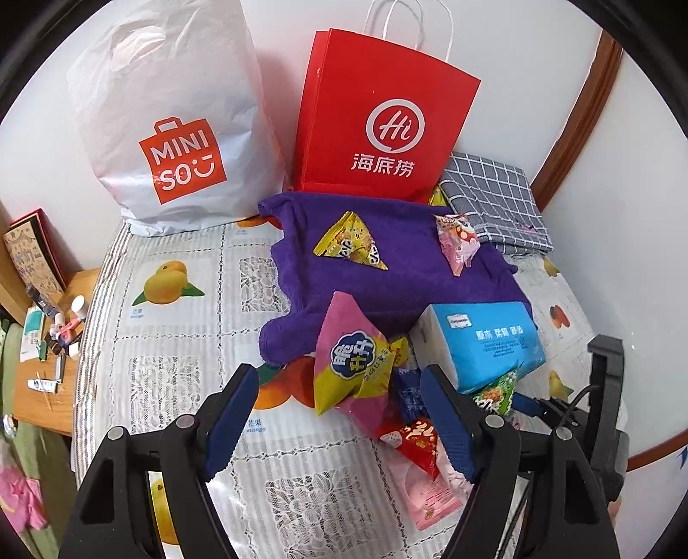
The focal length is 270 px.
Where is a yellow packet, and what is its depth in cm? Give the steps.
Pixel: (351, 245)
Endpoints: (350, 260), (359, 217)
Size in pixels = √((359 − 350)² + (260 − 217)²) = 44 px
Actual size ≈ 5.3 cm
Depth = focal length × actual size ÷ size in pixels = 270 × 5.3 ÷ 44 = 32.5 cm
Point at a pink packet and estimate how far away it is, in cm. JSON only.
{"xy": [458, 241], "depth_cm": 34.6}
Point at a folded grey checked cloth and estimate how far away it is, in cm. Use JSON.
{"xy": [495, 198], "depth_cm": 46.3}
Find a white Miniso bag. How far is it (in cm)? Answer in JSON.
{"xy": [172, 129], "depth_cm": 19.0}
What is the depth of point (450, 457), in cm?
7.4
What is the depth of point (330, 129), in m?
0.282
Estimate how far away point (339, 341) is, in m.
0.208
